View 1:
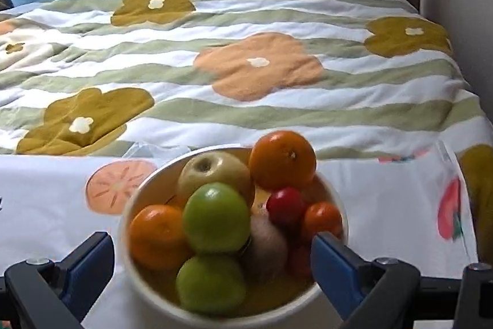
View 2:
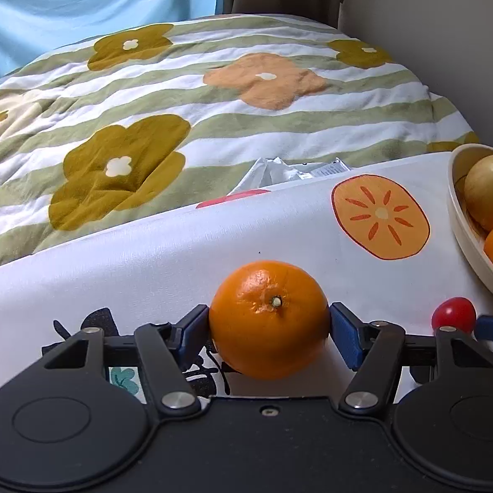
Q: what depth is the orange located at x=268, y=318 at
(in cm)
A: ~12.6 centimetres.
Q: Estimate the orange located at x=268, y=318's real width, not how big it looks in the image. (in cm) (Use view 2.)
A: ~5.4 centimetres.
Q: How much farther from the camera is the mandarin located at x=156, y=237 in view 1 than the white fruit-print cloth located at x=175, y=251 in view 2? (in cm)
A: 14.3 centimetres.
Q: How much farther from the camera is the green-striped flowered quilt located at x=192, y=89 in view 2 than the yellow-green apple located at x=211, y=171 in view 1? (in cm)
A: 24.2 centimetres.
